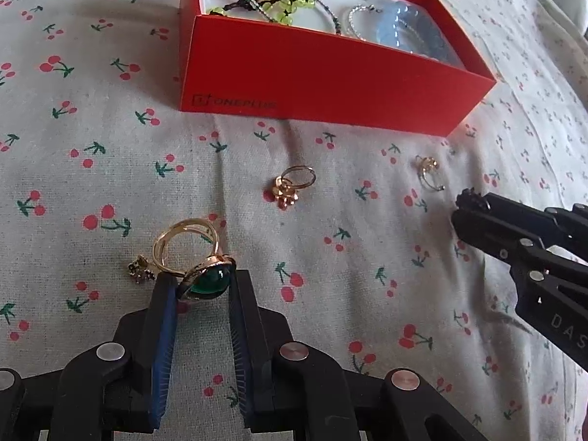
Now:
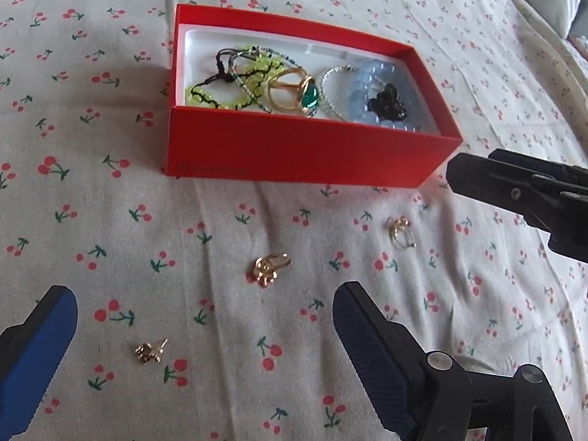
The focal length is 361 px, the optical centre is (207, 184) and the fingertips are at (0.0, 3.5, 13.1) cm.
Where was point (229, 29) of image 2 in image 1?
out of view
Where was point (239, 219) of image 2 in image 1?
[258, 135]
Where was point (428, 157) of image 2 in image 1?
[458, 97]
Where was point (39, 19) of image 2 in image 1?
out of view
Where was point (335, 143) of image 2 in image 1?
[363, 66]
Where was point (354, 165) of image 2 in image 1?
[382, 93]
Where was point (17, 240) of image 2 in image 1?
[6, 136]
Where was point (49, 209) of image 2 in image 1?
[45, 105]
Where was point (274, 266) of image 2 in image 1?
[295, 185]
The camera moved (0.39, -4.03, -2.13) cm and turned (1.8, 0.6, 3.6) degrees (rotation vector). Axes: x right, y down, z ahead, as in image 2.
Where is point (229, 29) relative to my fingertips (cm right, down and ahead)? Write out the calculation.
Same point in image 1: out of view, so can't triangulate
Depth by eye ≈ 21.8 cm
Right of the camera ≈ 1.4 cm
Down from the camera ≈ -10.1 cm
Offset = (right, down, depth) - fingertips = (1.4, -10.1, 21.8) - (0.0, 3.5, 13.1) = (1.4, -13.6, 8.7) cm
Between the fingers? no
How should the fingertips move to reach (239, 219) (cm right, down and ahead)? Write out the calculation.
Same point in image 1: (258, 135)
Lens distortion: small
Corrected for the turn = (258, 135) rotated by (-1.8, -0.6, -3.6) degrees = (251, 144)
Parallax in y = 144 - 219 = -75 px
Pixels from centre = 144 - 184 = -40 px
Depth = (focal length × move down - pixels from centre × move ahead) / parallax = (361 × (-4.03) - (-40) × (-2.13)) / (-75) = (-1454.83 - 85.2) / (-75) = -1540.03 / (-75) = 20.5 cm
Right of the camera = (x - centre x) × depth / focal length = (239 - 207) × 20.5 / 361 = 1.8 cm
Down from the camera = (y - centre y) × depth / focal length = (219 - 184) × 20.5 / 361 = 2.0 cm
Offset = (right, down, depth) - fingertips = (1.8, 2.0, 20.5) - (0.0, 3.5, 13.1) = (1.8, -1.5, 7.4) cm
Between the fingers? no
